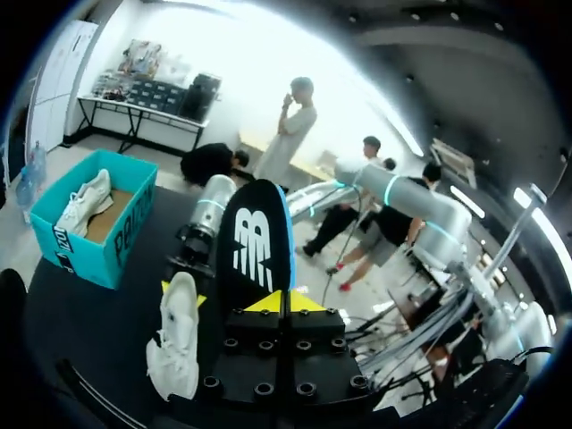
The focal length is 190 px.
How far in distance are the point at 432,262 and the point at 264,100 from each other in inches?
113.64

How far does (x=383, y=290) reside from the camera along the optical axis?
2704 mm

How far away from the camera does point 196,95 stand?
1.787m

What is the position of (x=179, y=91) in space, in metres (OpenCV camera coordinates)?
(-1.353, -1.604, 1.684)

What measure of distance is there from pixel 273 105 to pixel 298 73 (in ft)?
2.253

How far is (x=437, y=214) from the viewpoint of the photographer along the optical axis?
1.206 ft

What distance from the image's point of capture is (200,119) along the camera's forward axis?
200.6 centimetres

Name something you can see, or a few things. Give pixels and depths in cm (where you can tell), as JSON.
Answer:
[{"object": "insole", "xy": [258, 247]}, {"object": "sneaker", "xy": [177, 335], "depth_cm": 23.5}]

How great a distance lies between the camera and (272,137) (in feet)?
9.234

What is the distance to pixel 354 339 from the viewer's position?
0.971 m

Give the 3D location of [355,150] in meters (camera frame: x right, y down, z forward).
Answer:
(1.363, -1.363, 3.415)

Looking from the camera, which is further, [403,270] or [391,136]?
[403,270]

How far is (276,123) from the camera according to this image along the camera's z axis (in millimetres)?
2703

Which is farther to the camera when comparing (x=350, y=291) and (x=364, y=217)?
(x=364, y=217)

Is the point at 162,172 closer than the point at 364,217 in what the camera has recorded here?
Yes

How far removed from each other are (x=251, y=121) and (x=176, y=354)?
9.608 feet

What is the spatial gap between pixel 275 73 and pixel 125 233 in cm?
291.8

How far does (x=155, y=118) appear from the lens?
2.040m
